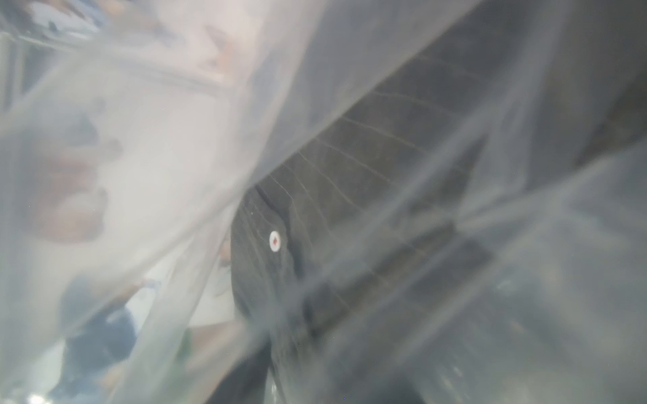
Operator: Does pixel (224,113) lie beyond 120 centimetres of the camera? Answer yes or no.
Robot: No
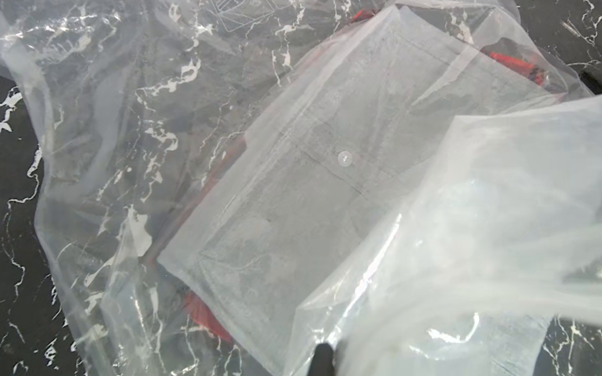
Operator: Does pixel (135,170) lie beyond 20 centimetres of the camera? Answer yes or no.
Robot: Yes
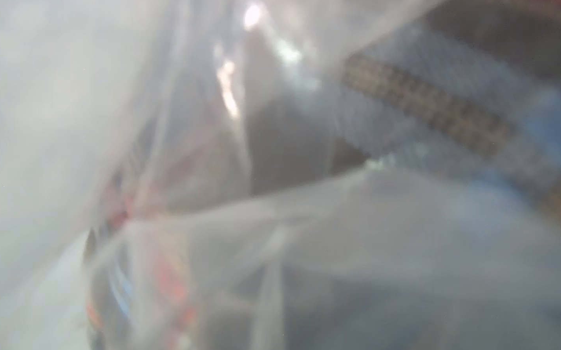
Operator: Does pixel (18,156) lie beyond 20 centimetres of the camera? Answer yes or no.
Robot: Yes
